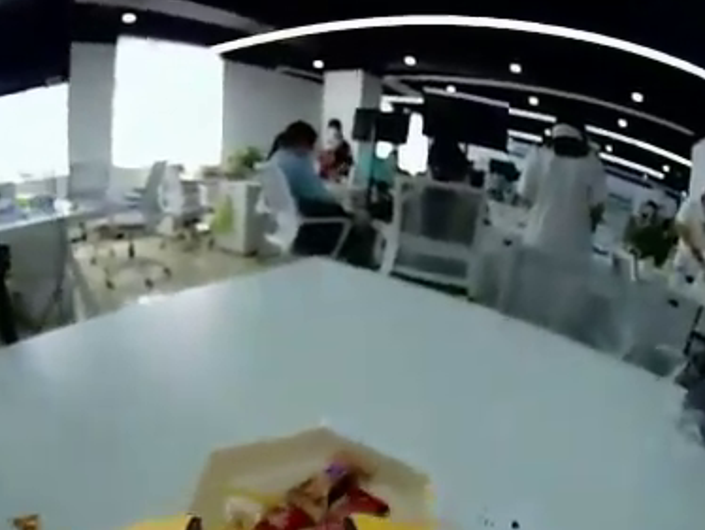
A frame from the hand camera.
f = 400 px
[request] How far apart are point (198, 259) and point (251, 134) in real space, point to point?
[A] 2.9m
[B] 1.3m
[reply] A
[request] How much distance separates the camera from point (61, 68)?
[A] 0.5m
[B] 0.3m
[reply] A
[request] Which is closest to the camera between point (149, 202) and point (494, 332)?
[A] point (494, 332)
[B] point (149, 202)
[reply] A
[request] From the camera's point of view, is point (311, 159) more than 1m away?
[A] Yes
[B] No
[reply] A
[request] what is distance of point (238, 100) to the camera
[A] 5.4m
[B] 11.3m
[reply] A
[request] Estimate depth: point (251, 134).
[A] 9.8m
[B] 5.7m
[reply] B
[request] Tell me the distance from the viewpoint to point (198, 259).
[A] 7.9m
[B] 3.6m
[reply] B
